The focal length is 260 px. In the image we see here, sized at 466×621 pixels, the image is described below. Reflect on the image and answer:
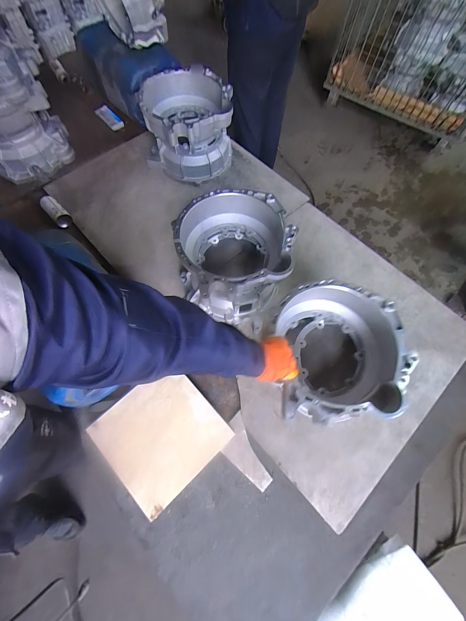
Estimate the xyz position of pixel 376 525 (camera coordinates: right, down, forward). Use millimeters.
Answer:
(375, 561, 683)

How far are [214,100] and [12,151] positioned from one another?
0.856 metres

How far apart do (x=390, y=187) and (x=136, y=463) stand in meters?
2.053

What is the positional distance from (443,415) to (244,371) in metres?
0.728

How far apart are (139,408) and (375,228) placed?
62.38 inches

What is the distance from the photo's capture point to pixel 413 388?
0.811 meters

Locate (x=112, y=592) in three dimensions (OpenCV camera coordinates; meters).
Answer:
(-0.407, 0.953, 0.885)

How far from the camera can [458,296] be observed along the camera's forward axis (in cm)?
143.2

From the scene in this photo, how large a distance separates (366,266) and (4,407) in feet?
3.480

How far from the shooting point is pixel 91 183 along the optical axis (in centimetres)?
118.0

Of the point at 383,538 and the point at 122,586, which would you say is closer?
the point at 383,538

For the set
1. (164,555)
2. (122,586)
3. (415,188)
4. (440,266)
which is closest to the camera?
(164,555)

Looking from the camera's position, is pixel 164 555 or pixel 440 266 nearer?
pixel 164 555

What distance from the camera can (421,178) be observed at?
168.1cm

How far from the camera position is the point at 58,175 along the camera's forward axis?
116.4 centimetres

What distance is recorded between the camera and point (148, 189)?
124.2 cm

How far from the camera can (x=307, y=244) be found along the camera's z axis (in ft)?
3.321

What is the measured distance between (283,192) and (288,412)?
100.4cm

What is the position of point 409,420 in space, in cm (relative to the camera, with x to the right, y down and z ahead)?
(52.2, 32.6, 77.3)

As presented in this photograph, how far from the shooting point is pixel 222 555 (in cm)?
65.1

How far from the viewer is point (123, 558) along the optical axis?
3.019 feet

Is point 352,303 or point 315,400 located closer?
point 315,400

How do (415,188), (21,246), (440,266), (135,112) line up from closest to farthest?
(21,246) < (135,112) < (440,266) < (415,188)
